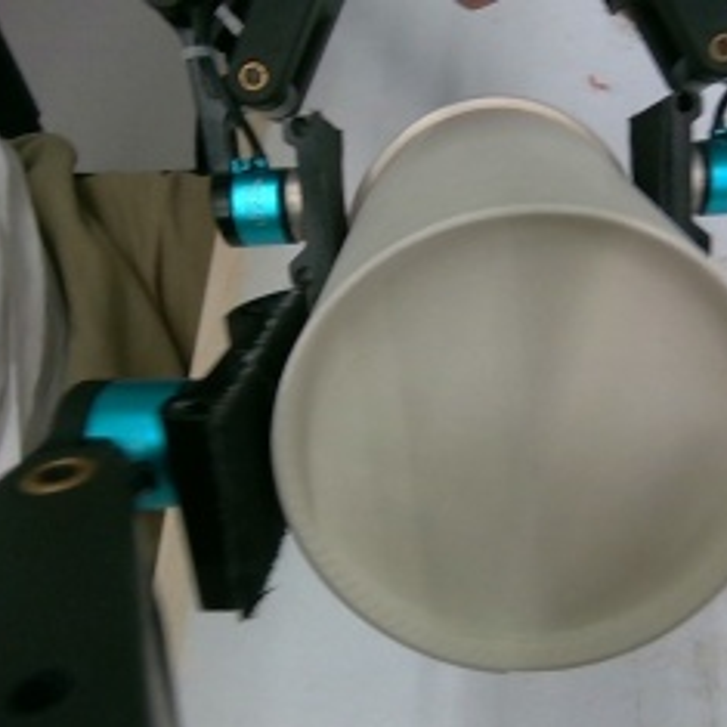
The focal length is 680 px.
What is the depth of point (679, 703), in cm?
20.6
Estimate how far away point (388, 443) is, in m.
0.078
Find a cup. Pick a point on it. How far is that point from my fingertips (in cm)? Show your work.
Where the fingertips would meet: at (516, 409), depth ≈ 11.2 cm
Cup: at (527, 450), depth ≈ 7.8 cm
Forward = object depth - fingertip depth = 7.8 - 11.2 = -3.4 cm
Right of the fingertips ≈ -0.1 cm
Down from the fingertips ≈ 0.3 cm
Distance = √(forward² + right² + down²) = √((-3.4)² + (-0.1)² + 0.3²) = 3.4 cm
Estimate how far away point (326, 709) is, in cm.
20.0
